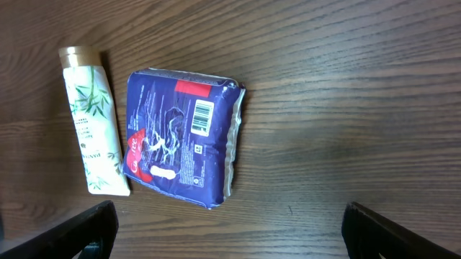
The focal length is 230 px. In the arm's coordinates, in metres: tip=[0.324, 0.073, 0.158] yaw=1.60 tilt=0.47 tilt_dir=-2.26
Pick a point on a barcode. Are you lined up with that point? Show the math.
Barcode: pixel (202, 116)
Going straight down, the gripper lands at: (286, 143)
Error right in the image ≈ -0.072 m
Error up in the image ≈ 0.030 m
Image right, in the arm's axes = (cos(yaw), sin(yaw)) = (cos(1.60), sin(1.60)) = (-0.029, 1.000)
Image up, in the arm's axes = (-sin(yaw), cos(yaw)) = (-1.000, -0.029)
Move = error right × image right + error up × image up = -0.072 × (-0.029, 1.000) + 0.030 × (-1.000, -0.029) = (-0.028, -0.073) m
Target = tip + move = (0.324, 0.073) + (-0.028, -0.073) = (0.296, 0.000) m
Length of the move = √((-0.028)² + (-0.073)²) = 0.078 m
Lined up (within 0.02 m)? 0.078 ≥ 0.02, so no
